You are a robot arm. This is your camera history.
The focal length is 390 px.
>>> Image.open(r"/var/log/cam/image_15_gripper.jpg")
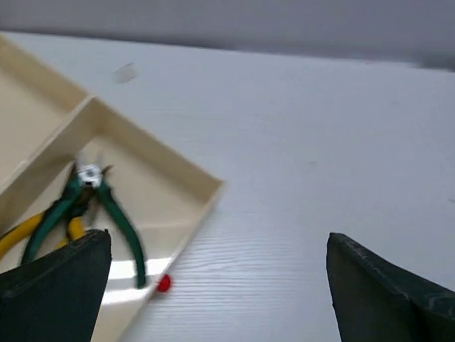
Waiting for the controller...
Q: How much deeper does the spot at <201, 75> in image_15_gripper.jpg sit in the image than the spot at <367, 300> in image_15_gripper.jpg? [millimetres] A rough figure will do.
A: 433 millimeters.
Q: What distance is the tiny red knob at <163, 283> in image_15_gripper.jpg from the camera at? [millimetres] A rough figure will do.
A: 380 millimeters.
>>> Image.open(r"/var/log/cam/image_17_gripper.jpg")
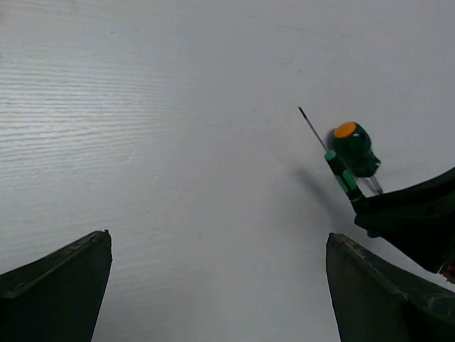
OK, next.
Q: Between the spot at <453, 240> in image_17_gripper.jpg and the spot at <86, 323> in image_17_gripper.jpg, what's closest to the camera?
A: The spot at <86, 323> in image_17_gripper.jpg.
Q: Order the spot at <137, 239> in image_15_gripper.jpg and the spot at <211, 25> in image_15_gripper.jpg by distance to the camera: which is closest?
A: The spot at <137, 239> in image_15_gripper.jpg.
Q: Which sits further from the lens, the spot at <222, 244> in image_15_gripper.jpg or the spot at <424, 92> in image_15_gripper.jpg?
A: The spot at <424, 92> in image_15_gripper.jpg.
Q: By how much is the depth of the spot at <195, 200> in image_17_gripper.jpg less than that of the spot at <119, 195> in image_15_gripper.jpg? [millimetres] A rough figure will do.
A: 120 millimeters.
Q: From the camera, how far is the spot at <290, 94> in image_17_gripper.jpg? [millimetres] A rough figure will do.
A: 380 millimeters.
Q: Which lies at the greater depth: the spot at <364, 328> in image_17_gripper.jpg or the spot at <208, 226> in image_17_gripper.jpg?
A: The spot at <208, 226> in image_17_gripper.jpg.
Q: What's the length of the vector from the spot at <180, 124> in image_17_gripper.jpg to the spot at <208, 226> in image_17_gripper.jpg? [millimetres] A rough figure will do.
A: 86 millimeters.
